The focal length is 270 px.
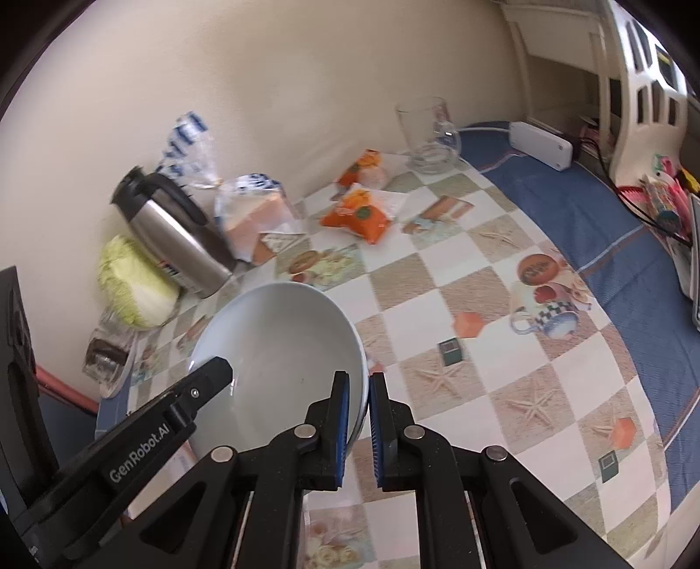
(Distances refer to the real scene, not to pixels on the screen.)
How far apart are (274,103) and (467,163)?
343 mm

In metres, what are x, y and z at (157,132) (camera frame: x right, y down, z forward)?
(-0.361, -0.320, 0.308)

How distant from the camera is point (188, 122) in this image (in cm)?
24.5

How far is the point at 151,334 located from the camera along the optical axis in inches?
19.37

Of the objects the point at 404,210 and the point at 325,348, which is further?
the point at 404,210

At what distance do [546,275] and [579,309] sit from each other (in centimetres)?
5.2

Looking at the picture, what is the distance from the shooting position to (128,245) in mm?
362

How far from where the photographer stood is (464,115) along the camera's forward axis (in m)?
0.41

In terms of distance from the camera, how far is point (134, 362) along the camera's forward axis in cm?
46.7

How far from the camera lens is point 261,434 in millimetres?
146

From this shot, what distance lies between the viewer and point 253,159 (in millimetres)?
415

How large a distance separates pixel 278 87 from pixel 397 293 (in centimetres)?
39.7

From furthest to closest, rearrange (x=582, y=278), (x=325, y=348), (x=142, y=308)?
(x=142, y=308)
(x=582, y=278)
(x=325, y=348)

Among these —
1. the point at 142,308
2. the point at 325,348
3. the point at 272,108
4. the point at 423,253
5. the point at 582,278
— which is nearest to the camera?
the point at 325,348

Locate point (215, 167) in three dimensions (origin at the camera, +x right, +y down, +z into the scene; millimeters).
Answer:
(-204, -207, 315)

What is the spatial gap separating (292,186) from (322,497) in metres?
0.51

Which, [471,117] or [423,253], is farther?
[471,117]

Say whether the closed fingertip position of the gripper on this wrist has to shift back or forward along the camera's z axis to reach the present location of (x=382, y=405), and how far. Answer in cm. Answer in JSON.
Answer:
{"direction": "back", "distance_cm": 3.6}

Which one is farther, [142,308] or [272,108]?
[142,308]

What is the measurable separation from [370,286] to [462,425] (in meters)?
0.18

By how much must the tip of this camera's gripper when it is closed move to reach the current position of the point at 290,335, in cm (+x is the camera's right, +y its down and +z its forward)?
(-4.1, -2.0, 3.1)

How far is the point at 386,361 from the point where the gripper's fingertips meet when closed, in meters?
0.13

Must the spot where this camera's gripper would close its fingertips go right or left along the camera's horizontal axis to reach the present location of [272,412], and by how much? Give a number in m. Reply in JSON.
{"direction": "left", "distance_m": 0.053}

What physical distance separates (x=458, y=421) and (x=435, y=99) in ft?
1.57

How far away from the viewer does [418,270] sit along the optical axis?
29.8cm

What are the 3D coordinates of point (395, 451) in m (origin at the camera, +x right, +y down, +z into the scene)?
(0.012, 0.042, 0.071)

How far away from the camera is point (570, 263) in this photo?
22.0 centimetres
